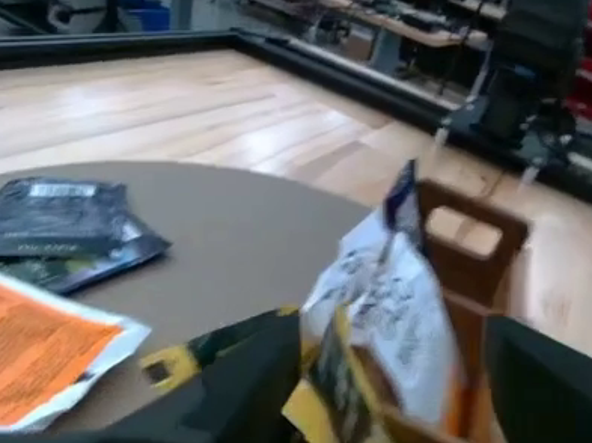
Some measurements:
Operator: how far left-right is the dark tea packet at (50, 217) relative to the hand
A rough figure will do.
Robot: The TCP must translate sideways to align with the dark tea packet at (50, 217), by 0.17 m left.
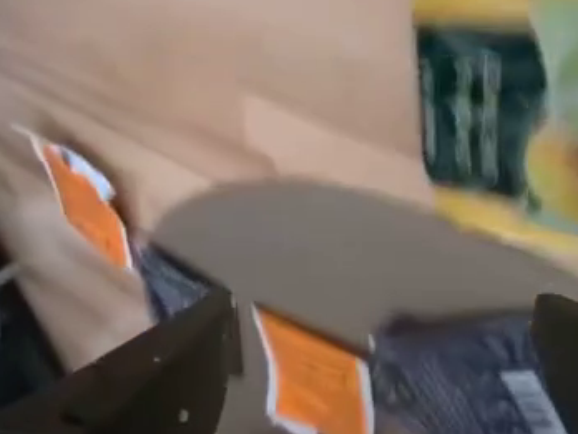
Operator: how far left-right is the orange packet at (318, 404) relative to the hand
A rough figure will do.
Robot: The TCP must translate sideways to align with the orange packet at (318, 404), by 0.02 m left.
